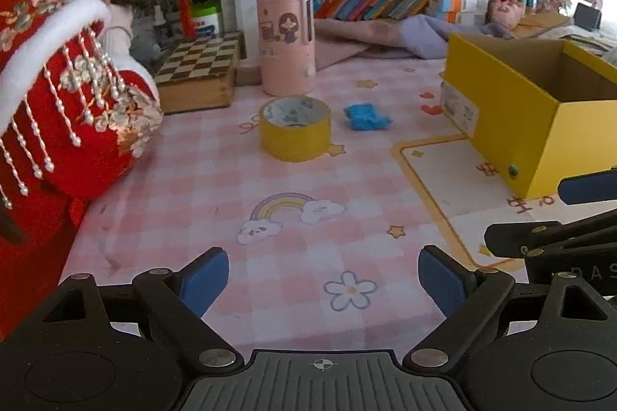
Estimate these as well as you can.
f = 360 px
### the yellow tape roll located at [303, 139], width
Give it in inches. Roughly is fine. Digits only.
3

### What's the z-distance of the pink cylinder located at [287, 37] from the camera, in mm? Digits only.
488

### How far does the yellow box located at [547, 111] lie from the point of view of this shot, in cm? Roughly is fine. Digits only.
29

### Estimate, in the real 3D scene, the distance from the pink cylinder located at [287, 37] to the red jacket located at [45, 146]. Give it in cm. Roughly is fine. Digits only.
35

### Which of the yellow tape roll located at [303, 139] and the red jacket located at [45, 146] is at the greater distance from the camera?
yellow tape roll

